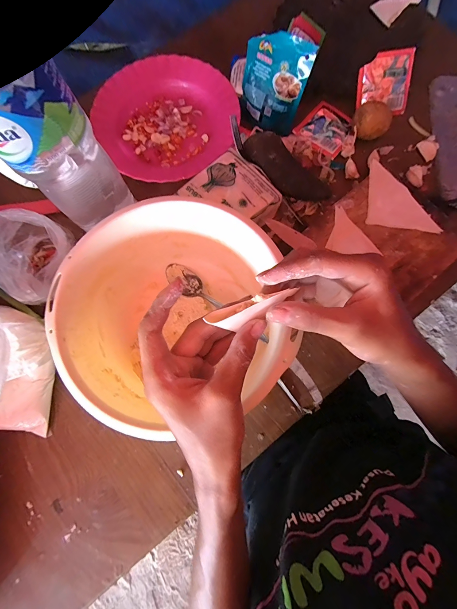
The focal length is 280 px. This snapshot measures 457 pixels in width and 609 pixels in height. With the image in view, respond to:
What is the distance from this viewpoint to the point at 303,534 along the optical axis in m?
0.235

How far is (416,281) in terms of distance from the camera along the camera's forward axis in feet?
1.221

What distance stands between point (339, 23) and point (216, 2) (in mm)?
355

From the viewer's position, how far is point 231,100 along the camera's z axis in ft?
1.394

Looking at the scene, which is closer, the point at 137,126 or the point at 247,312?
the point at 247,312

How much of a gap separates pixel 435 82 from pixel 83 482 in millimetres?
788

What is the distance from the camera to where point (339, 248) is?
0.377m

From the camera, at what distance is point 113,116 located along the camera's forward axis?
43.5cm

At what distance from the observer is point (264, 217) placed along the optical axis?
1.239 feet

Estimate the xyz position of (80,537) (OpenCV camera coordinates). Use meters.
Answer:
(-0.174, 0.274, 0.327)

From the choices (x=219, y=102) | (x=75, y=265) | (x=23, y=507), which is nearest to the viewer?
(x=75, y=265)

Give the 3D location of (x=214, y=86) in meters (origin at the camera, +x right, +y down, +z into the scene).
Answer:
(-0.022, -0.341, 0.434)

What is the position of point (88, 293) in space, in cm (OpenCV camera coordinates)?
(-16.3, -1.3, 32.5)

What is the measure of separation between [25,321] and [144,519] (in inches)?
10.69

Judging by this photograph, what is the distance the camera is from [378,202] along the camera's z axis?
15.30 inches

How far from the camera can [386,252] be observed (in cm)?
37.6

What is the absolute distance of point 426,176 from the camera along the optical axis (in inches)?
16.17

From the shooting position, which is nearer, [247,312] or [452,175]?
[247,312]

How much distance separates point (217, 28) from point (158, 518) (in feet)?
2.568

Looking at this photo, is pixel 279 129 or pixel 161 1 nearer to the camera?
pixel 279 129

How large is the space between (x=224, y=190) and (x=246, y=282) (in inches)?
4.90

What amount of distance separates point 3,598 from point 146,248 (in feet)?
1.416

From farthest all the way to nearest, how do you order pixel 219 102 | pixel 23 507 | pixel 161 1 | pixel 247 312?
pixel 161 1 → pixel 219 102 → pixel 23 507 → pixel 247 312
